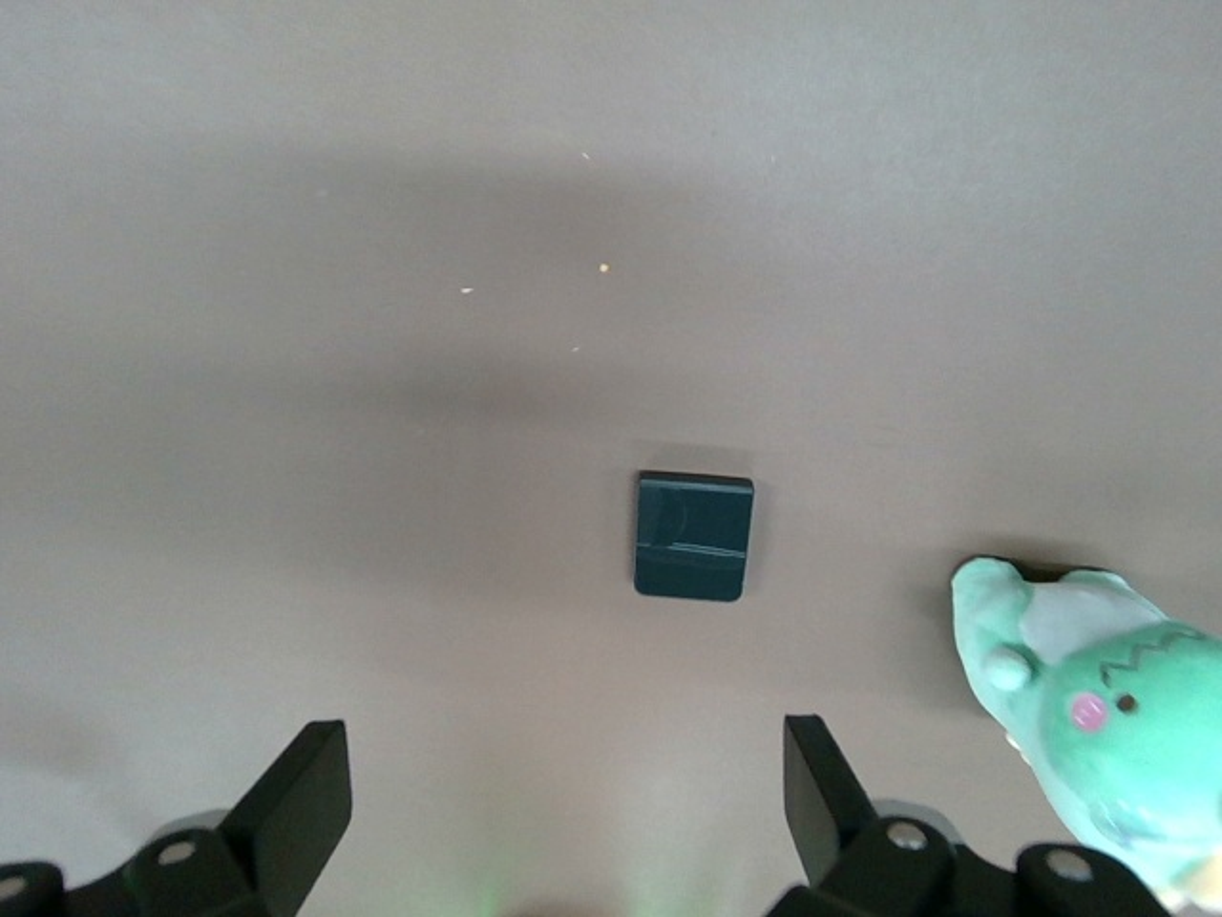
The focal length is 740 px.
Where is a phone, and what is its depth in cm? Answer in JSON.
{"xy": [692, 535], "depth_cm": 46.6}
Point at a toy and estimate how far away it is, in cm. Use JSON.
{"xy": [1108, 719], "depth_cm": 32.5}
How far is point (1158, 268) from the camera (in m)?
0.387
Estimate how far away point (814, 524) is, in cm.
46.8
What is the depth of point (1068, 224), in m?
0.384
